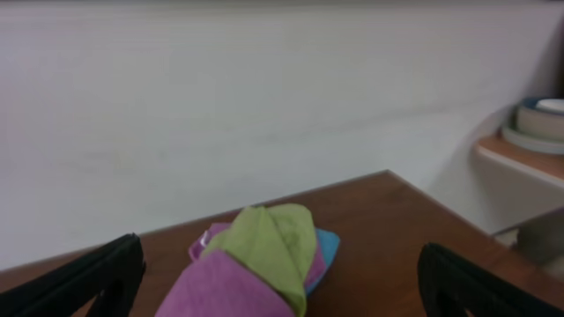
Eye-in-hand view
To line the gripper up with the purple cloth at (216, 291), it should move 72mm to the left and 199mm down.
Moving straight along its axis, the tool tip reaches the level of the purple cloth at (216, 291) after 157mm.
The fingertips would draw even with the lime-green cloth at (269, 240) after a forward move of 240mm.
Measured against the claw, the lime-green cloth at (269, 240) lies left.
